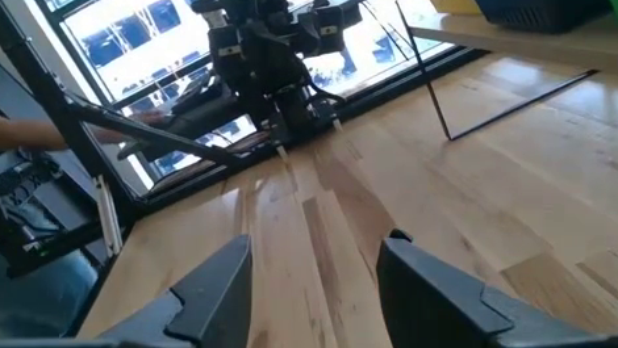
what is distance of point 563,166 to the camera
16.1 inches

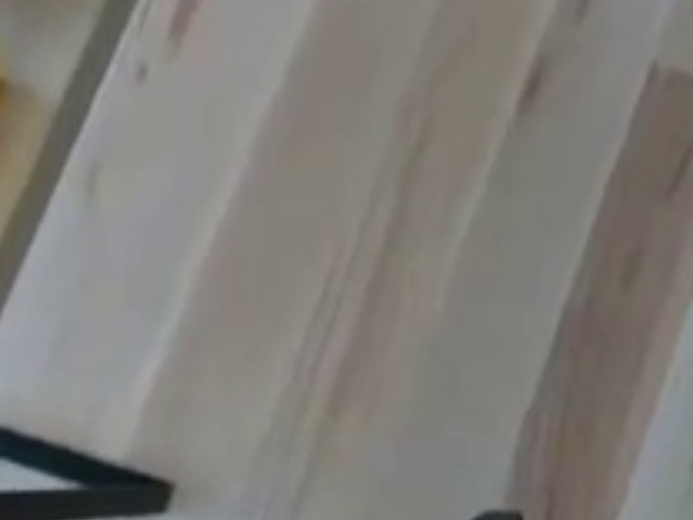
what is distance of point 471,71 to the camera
17.0 inches

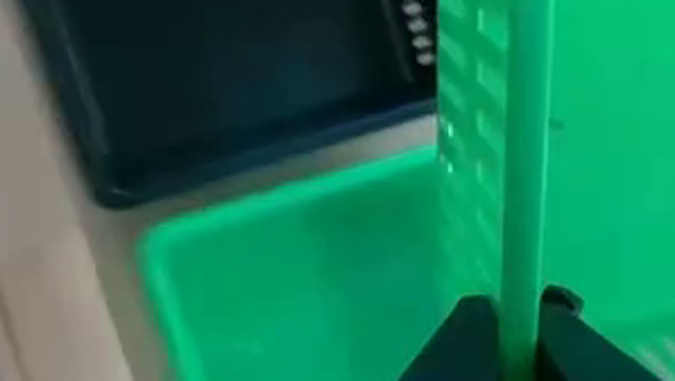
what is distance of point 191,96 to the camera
10.5 inches

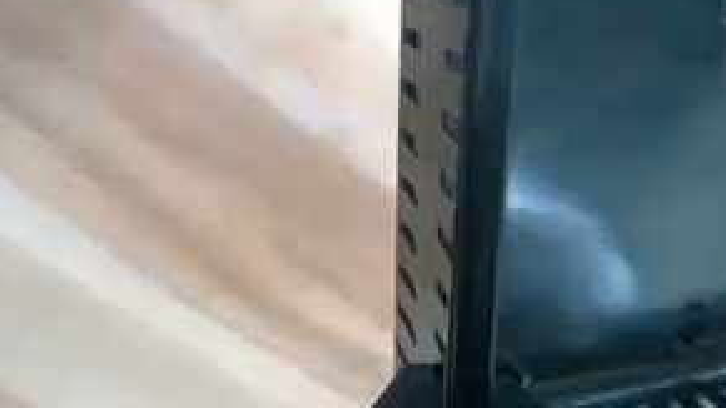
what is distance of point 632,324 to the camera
7.9 inches

